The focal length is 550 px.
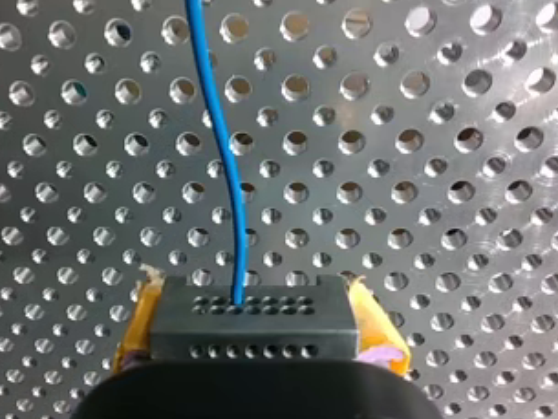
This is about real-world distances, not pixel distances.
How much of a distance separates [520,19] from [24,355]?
0.823 ft

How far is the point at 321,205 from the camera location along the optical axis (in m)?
0.215

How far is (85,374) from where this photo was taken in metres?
0.263

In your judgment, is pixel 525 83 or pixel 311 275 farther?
pixel 311 275

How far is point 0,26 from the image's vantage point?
18.9 cm

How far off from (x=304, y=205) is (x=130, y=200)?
6.9 cm

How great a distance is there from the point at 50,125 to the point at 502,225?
17.5 cm

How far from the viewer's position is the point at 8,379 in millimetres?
267

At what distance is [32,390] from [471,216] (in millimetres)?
223

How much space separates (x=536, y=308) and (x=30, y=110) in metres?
0.214

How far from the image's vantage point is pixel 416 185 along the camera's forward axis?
209mm

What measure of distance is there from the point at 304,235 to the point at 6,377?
0.555 feet

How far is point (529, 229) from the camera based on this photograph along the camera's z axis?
0.216 meters

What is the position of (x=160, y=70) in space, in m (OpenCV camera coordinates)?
(-0.042, -0.049, 0.193)

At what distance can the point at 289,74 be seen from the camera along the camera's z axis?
0.192m

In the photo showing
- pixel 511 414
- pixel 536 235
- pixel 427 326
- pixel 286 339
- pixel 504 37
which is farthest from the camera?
pixel 511 414

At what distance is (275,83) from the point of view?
194 millimetres

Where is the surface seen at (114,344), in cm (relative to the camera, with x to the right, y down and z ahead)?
(-7.7, 6.4, 25.3)

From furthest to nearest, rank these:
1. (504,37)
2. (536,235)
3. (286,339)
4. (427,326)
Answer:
(427,326) → (536,235) → (504,37) → (286,339)

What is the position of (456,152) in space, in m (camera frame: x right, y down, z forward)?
(0.063, -0.020, 0.203)

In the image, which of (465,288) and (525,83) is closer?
(525,83)

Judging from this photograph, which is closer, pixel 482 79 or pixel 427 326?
pixel 482 79

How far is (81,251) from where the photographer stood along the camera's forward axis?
0.231 m
